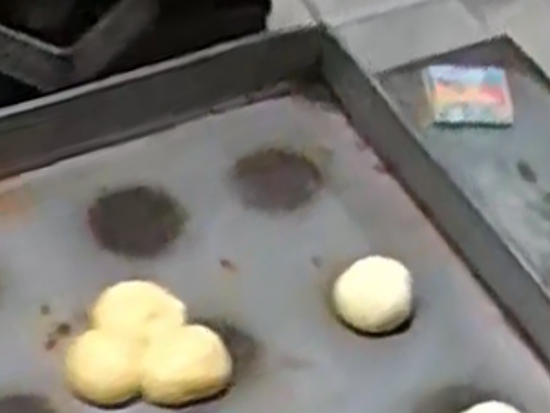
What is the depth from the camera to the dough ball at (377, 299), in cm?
79.3
